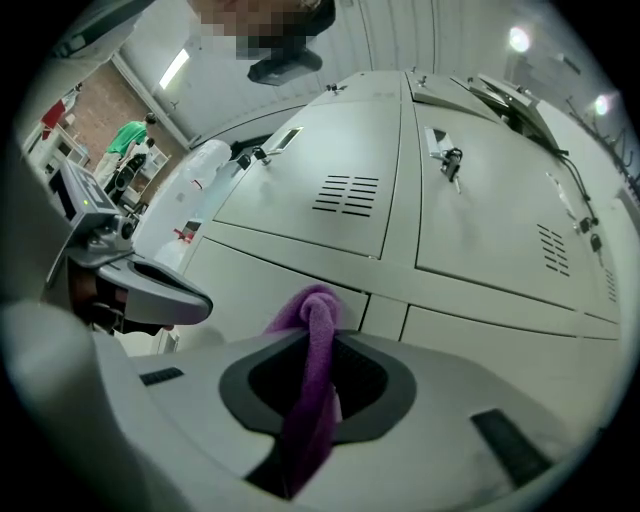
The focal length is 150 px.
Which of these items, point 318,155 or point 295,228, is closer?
point 295,228

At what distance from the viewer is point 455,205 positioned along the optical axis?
124 millimetres

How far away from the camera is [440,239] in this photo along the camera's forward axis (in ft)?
0.38

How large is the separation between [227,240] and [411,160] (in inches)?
10.64

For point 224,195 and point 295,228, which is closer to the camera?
point 295,228

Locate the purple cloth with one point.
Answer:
[312, 395]

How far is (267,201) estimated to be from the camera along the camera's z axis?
197mm

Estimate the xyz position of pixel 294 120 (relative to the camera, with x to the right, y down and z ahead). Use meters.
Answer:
(-0.067, -0.355, 0.321)

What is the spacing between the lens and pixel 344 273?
130 millimetres

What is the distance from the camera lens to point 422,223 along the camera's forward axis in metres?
0.13

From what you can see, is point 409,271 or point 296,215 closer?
point 409,271

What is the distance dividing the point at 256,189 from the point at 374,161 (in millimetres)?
179

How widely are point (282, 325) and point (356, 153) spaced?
23.4 cm

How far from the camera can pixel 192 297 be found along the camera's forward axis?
111mm

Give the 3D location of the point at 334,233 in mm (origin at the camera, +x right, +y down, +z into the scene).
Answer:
(15, -21, 148)

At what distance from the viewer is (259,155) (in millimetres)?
228

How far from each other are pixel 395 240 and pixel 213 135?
3.97 metres

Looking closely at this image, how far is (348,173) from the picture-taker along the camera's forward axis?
0.585ft
